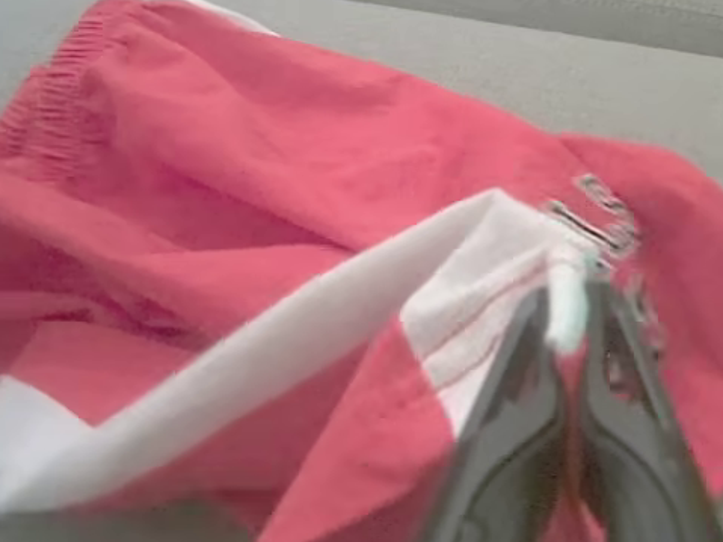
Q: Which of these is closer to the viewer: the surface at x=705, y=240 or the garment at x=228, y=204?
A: the surface at x=705, y=240
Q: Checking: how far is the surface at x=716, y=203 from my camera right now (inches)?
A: 7.7 in
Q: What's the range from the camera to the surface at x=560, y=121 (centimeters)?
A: 31.5 cm
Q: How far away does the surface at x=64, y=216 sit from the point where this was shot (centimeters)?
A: 20.9 cm
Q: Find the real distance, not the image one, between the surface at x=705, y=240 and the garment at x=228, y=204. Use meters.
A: 0.141 m
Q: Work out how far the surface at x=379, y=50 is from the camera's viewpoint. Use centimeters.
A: 38.2 cm
